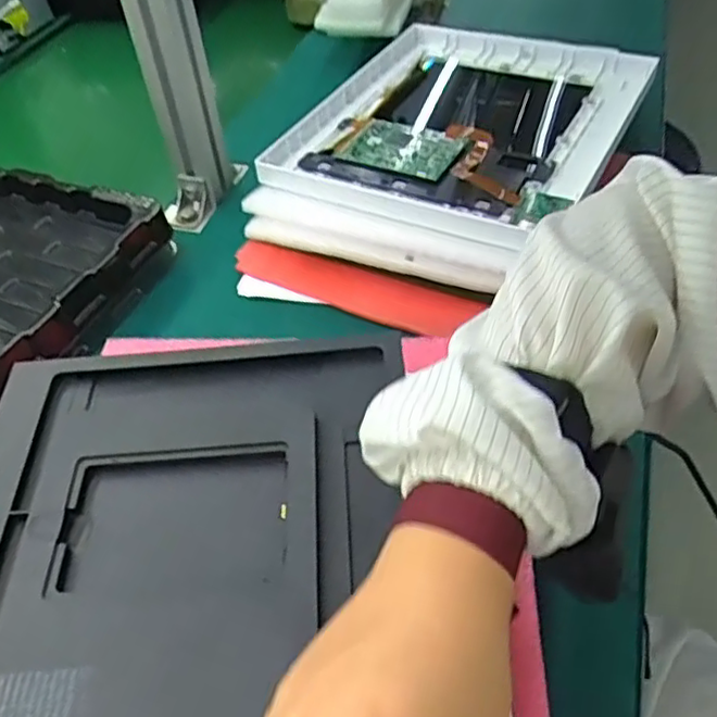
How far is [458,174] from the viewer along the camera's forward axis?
53.9 cm

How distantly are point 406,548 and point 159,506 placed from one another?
0.583ft

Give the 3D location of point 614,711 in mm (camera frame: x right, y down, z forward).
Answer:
(120, 165, 330)

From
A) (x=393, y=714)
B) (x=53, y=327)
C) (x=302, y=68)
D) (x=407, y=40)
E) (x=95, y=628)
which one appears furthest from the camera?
(x=302, y=68)

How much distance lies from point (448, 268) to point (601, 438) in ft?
0.774

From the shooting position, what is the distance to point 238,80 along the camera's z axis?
1.345 metres

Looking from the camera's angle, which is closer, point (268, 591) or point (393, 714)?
point (393, 714)

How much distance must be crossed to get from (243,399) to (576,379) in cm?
21.1

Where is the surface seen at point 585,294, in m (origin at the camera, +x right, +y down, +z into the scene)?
(0.091, -0.026, 0.283)

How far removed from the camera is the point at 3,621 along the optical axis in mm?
333

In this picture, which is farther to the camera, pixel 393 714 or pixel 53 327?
pixel 53 327

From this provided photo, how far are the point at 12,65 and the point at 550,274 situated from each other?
0.947m

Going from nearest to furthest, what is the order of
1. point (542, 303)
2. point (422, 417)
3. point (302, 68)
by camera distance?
1. point (422, 417)
2. point (542, 303)
3. point (302, 68)

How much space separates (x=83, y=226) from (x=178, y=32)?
0.590 feet

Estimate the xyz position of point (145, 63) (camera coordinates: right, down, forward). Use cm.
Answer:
(-17.5, -24.1, 57.7)

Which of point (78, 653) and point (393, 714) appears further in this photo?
point (78, 653)

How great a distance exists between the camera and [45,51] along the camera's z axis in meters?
0.976

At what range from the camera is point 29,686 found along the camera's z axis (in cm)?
31.4

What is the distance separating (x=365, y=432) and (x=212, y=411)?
0.543 ft

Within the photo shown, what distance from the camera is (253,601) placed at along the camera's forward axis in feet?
1.116

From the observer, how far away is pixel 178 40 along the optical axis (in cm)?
56.3

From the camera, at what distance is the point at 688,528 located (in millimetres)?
551

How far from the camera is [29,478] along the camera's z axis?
0.394 meters
